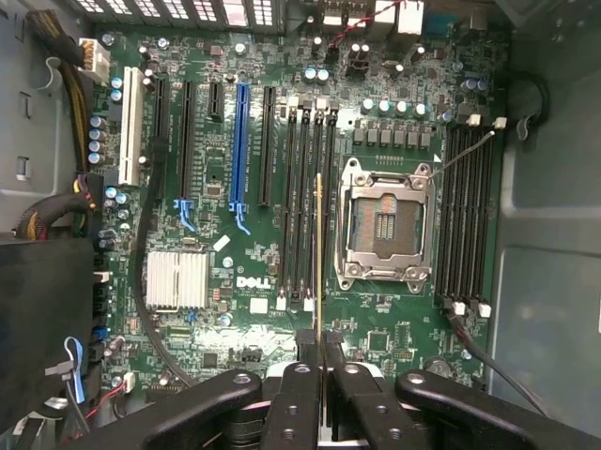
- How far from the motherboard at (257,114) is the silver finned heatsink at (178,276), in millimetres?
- 138 millimetres.
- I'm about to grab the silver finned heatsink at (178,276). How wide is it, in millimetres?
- 46 millimetres.
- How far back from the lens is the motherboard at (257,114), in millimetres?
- 285 millimetres.
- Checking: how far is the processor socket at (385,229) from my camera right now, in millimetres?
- 289 millimetres.
